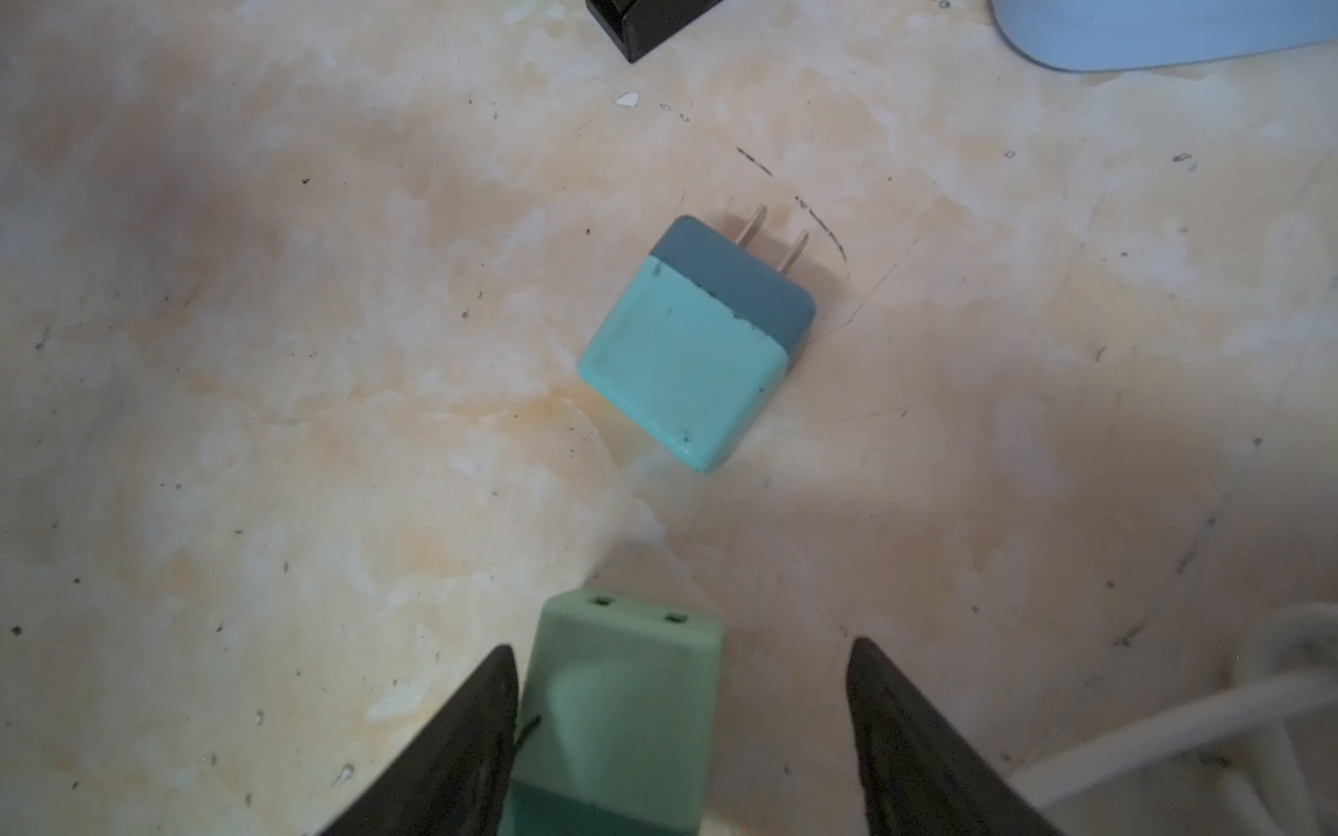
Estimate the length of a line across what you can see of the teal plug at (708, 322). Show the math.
Actual size ≈ 4.1 cm
Endpoints: (637, 273), (784, 374)
Size in pixels = √((784 - 637)² + (374 - 273)²) = 178 px
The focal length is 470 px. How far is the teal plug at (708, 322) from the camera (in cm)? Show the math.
Distance from the camera = focal length · actual size / size in pixels = 470 · 4.1 / 178 = 10.8 cm
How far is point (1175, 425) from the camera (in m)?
0.112
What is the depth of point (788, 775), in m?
0.110
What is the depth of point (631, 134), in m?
0.151
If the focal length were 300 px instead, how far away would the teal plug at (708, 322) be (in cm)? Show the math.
Distance from the camera = focal length · actual size / size in pixels = 300 · 4.1 / 178 = 6.9 cm
